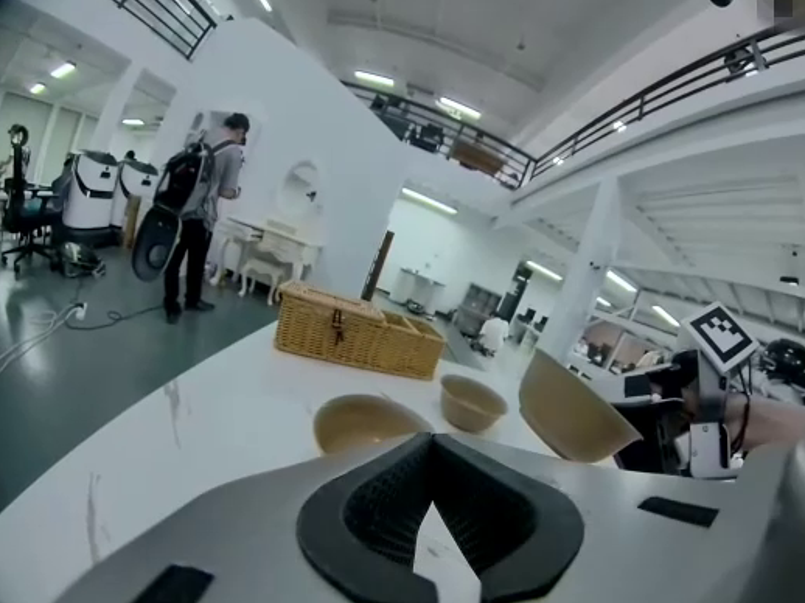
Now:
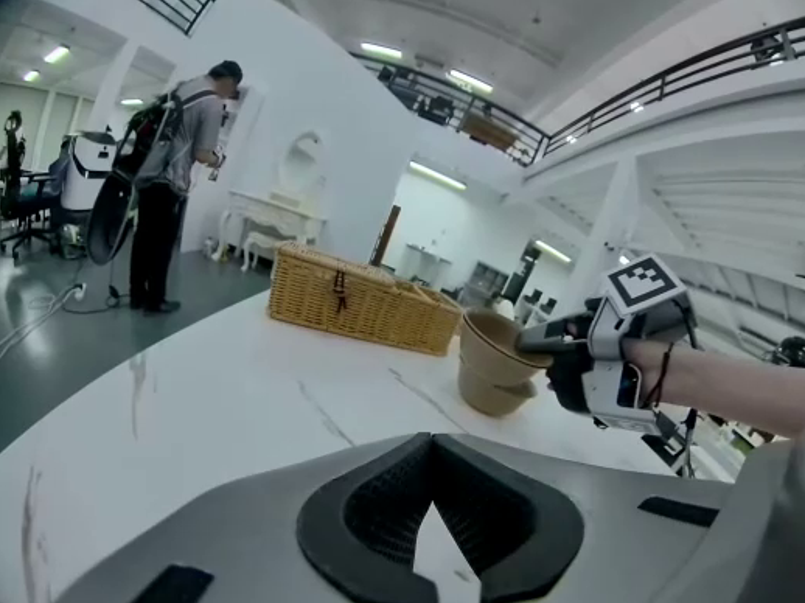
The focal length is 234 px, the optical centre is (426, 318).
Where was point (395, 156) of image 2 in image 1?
[388, 183]
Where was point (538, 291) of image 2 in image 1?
[531, 310]
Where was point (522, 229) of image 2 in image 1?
[513, 250]
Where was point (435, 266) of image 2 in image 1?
[429, 289]
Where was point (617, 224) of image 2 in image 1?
[602, 243]
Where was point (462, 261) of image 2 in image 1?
[455, 284]
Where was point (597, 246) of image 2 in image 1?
[583, 265]
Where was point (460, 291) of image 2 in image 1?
[454, 313]
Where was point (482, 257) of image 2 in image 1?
[474, 279]
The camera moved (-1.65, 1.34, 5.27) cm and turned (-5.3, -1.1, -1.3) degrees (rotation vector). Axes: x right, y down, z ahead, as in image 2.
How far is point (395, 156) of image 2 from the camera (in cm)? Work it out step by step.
Match in image 1: (388, 183)
Lens distortion: too large to triangulate
Depth ≈ 219.8 cm
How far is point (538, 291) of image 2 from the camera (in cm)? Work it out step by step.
Match in image 1: (531, 310)
Lens distortion: small
Corrected for the turn = (531, 310) rotated by (5.3, 1.1, 1.3) degrees = (538, 291)
Shift in x = 538 − 538 = 0 px, too small to triangulate
Depth ≈ 578.9 cm
